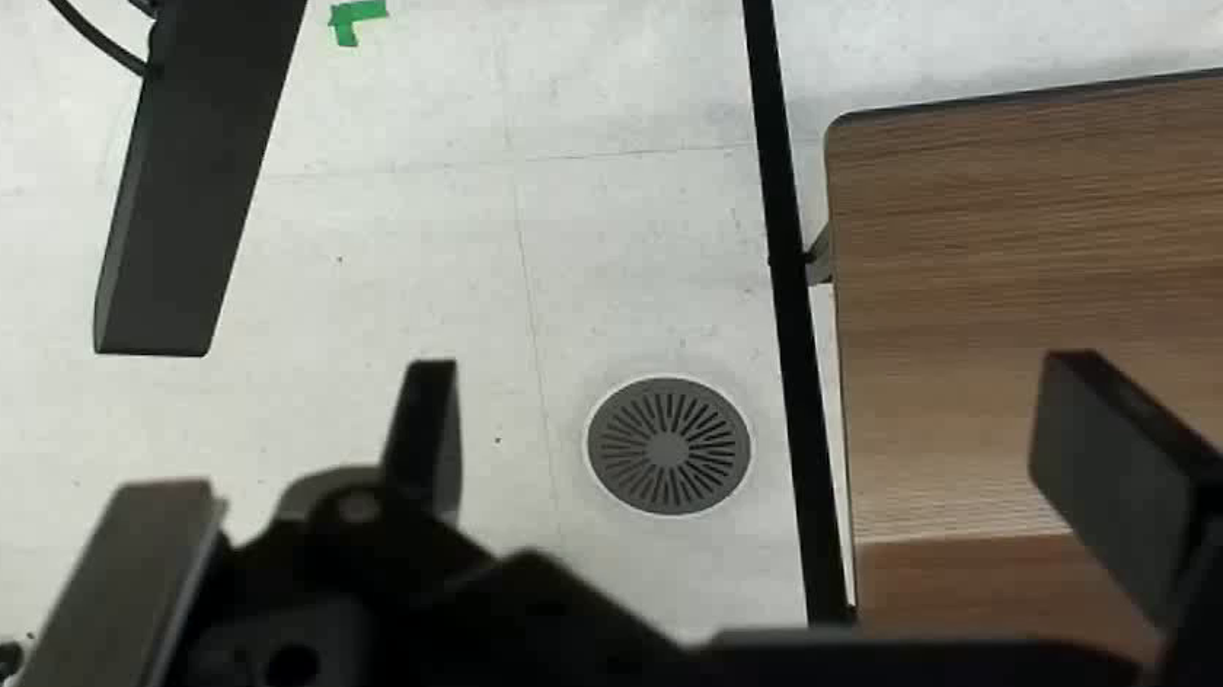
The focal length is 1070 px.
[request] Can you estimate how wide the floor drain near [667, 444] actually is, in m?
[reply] Maybe 0.253 m.
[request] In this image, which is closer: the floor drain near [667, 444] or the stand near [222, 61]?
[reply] Pretty sure it's the stand.
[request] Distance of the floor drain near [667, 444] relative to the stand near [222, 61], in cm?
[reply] About 139.8 cm apart.
